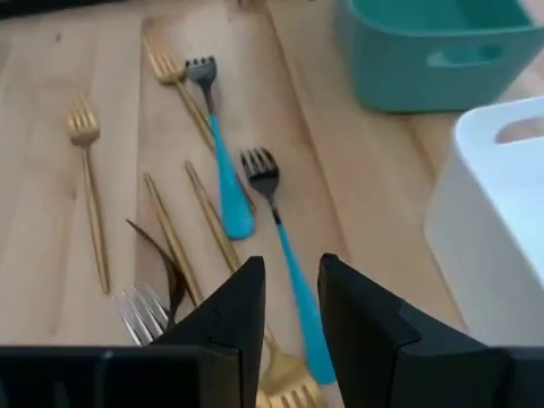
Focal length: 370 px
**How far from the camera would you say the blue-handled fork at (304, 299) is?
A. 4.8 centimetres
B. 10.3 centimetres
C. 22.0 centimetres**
C. 22.0 centimetres

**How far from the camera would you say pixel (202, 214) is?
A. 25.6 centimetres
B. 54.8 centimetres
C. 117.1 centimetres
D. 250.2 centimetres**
A. 25.6 centimetres

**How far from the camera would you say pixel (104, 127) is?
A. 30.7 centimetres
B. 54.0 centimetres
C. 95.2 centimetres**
A. 30.7 centimetres

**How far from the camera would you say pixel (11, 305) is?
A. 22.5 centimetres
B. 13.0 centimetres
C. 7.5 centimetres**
A. 22.5 centimetres

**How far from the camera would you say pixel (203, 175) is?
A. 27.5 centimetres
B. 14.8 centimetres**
A. 27.5 centimetres

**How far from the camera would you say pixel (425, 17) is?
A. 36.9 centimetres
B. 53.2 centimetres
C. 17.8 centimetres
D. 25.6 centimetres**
A. 36.9 centimetres

